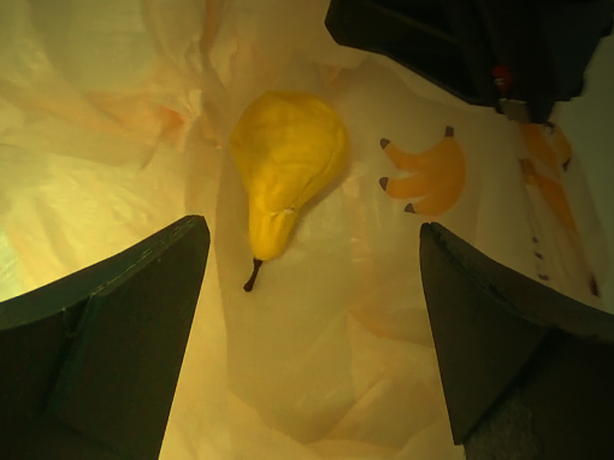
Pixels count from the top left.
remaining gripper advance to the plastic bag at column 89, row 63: 140mm
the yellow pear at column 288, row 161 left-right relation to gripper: left
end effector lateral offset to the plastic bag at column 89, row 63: left by 135mm
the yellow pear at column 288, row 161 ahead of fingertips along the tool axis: 84mm
